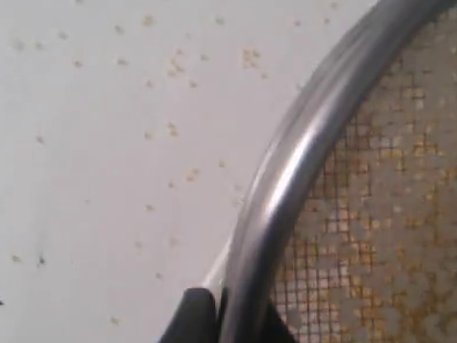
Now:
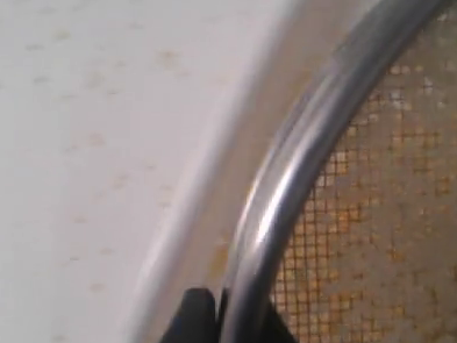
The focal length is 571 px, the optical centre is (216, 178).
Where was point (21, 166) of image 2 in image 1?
[101, 145]
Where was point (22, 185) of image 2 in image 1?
[99, 164]
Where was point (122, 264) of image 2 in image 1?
[186, 257]
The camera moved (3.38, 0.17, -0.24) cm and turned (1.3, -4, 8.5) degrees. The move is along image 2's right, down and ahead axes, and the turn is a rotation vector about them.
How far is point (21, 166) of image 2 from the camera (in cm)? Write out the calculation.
In image 1: (101, 145)
Lens distortion: small
Without the rotation = (101, 145) rotated by (-1.3, 4, -8.5) degrees = (139, 172)
Disparity in x = 139 - 21 = 118 px
Pixels from centre = 139 - 216 = -77 px
Depth = (focal length × move right - pixels from centre × move ahead) / disparity = (571 × 3.38 - (-77) × (-0.24)) / 118 = (1929.98 - 18.48) / 118 = 1911.5 / 118 = 16.2 cm
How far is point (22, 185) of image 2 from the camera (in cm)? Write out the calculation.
In image 1: (99, 164)
Lens distortion: small
Without the rotation = (99, 164) rotated by (-1.3, 4, -8.5) degrees = (140, 191)
Disparity in x = 140 - 22 = 118 px
Pixels from centre = 140 - 216 = -76 px
Depth = (focal length × move right - pixels from centre × move ahead) / disparity = (571 × 3.38 - (-76) × (-0.24)) / 118 = (1929.98 - 18.24) / 118 = 1911.74 / 118 = 16.2 cm
